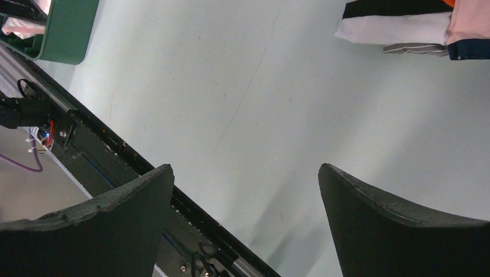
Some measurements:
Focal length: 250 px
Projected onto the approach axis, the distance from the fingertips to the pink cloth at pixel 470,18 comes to 15 centimeters.
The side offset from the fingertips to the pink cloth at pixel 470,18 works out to 21 centimeters to the right.
